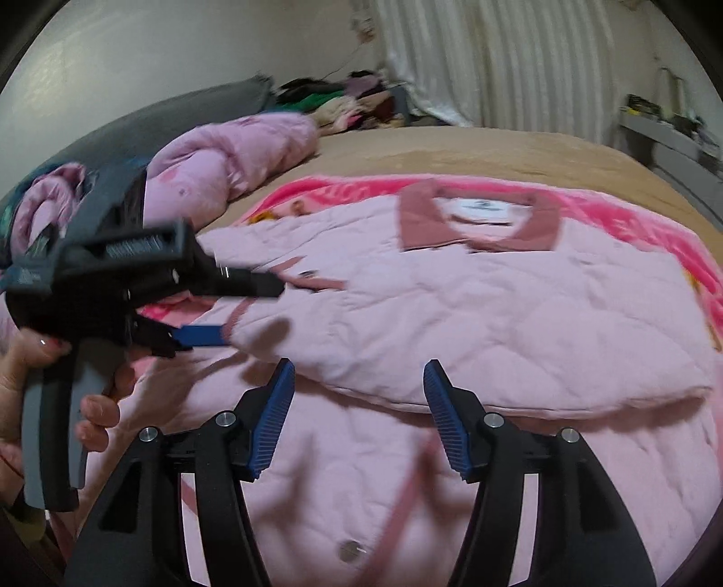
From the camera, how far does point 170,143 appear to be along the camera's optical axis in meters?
0.648

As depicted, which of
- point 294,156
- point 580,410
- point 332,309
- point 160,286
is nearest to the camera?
point 160,286

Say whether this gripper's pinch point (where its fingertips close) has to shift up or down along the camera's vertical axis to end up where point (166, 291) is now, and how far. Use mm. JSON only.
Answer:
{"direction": "up", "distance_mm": 39}

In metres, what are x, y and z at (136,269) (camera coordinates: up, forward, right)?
(0.010, 0.082, -0.087)

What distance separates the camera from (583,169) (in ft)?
1.732

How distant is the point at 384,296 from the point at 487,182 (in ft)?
1.314

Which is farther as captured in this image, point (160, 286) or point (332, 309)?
point (332, 309)

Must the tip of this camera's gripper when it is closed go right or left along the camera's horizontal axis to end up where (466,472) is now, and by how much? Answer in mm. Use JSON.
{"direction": "right", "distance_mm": 28}

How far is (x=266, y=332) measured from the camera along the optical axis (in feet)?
0.601

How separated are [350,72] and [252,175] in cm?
205.4

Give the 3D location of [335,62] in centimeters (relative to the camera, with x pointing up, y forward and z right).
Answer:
(217.9, 189.5, -22.6)

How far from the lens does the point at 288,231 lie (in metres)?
0.383

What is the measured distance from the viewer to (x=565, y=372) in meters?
0.130

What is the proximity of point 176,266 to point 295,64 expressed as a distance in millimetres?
2817

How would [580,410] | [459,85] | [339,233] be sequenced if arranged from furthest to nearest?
[459,85] → [339,233] → [580,410]

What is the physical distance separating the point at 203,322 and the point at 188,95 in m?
1.691

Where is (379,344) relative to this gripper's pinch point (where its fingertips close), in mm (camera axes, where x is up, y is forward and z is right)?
(6, 44, 11)

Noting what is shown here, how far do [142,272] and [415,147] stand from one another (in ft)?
3.191

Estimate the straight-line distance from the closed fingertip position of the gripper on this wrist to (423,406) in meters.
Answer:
0.050

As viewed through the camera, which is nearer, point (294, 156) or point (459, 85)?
point (294, 156)

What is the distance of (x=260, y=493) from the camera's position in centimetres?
12.8

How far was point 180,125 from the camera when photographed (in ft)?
3.360

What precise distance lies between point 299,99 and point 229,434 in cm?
194.2

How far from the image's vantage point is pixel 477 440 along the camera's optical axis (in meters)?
0.069

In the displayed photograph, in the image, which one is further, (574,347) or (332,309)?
(332,309)

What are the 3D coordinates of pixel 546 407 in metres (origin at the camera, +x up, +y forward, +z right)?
(-0.064, 0.123, 0.107)

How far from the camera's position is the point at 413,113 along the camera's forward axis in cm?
197.4
